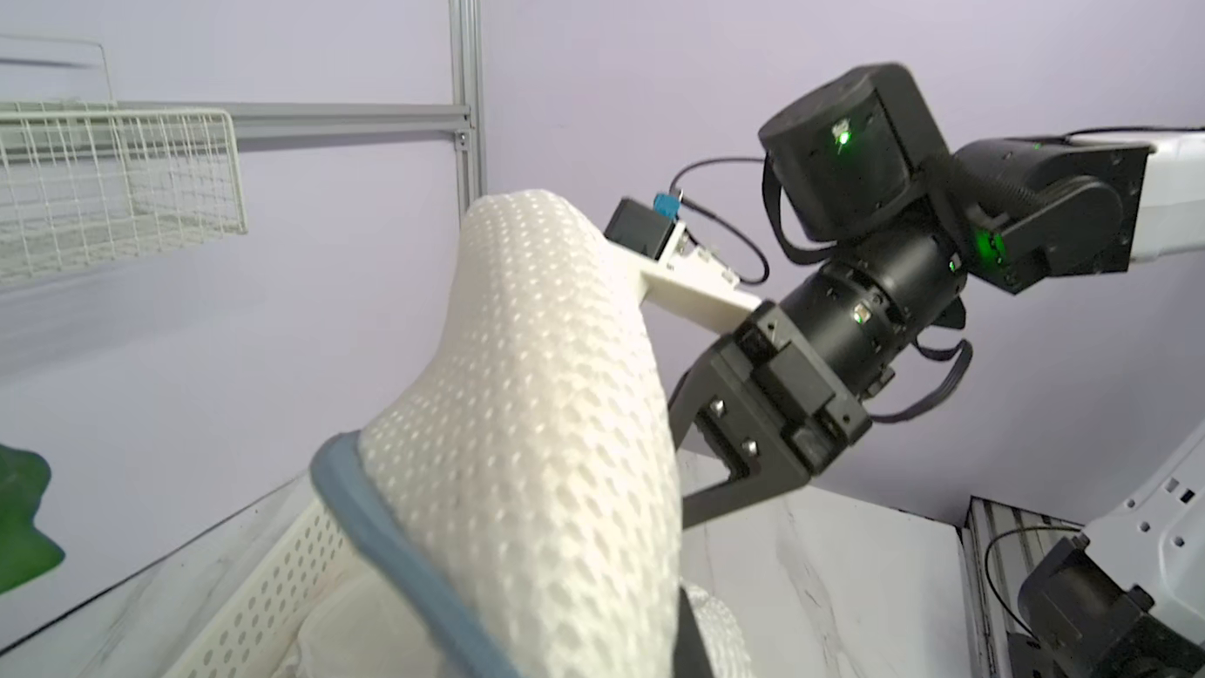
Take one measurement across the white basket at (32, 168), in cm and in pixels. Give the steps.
True size ≈ 12.0 cm
Opposite edges: (32, 104), (32, 277)
Size in the image = 277 - 104 = 173 px
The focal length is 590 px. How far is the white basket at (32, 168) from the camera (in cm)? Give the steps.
Distance from the camera = focal length × true size / size in the image = 590 × 12.0 / 173 = 40.9 cm
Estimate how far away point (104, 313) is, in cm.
49.4
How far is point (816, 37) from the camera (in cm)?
65.4
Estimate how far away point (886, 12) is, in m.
0.622
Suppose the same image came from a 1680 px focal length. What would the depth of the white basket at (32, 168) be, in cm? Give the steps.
Distance from the camera = focal length × true size / size in the image = 1680 × 12.0 / 173 = 116.5 cm
